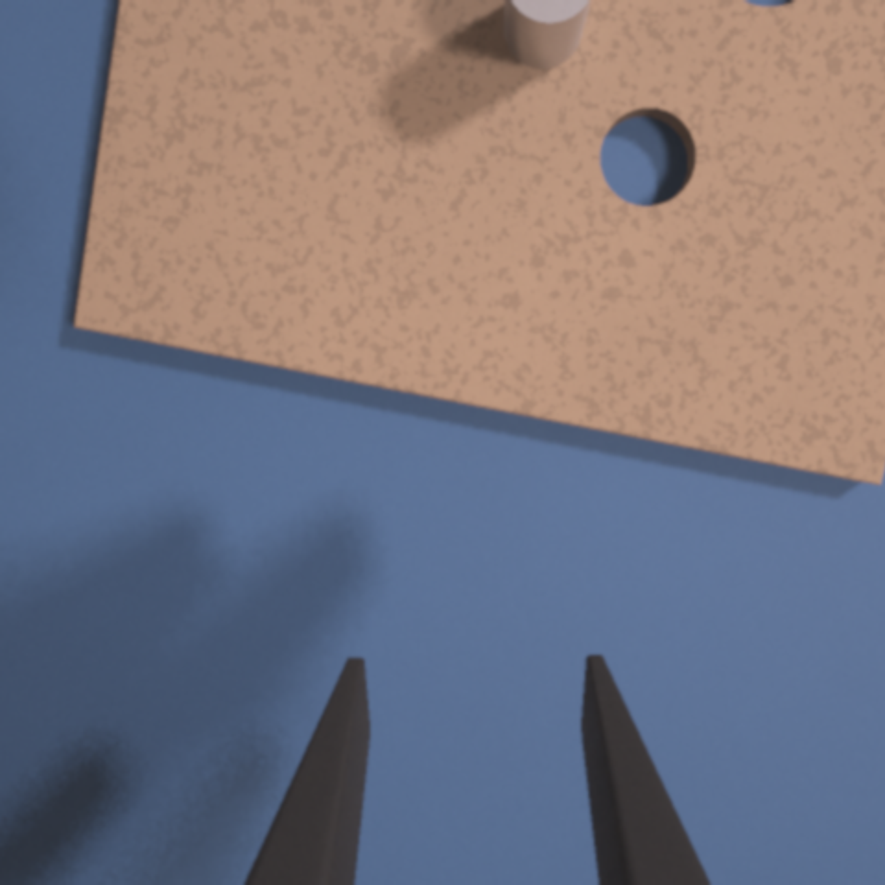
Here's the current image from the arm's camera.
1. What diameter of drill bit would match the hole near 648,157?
2.1 cm
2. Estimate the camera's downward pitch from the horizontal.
82°
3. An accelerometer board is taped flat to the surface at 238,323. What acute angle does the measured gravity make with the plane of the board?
90°
